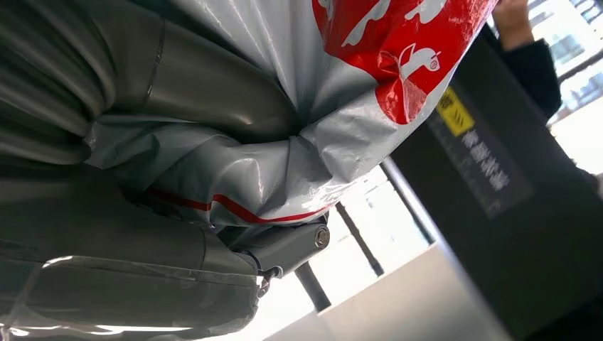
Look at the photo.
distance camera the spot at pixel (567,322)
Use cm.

I'd estimate 25 cm.

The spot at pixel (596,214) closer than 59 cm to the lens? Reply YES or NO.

YES

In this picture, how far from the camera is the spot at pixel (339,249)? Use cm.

Looks like 216 cm.

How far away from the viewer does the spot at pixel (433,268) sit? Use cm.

Estimated at 198 cm.

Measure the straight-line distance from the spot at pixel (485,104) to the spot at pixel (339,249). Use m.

Best guess: 1.98 m.

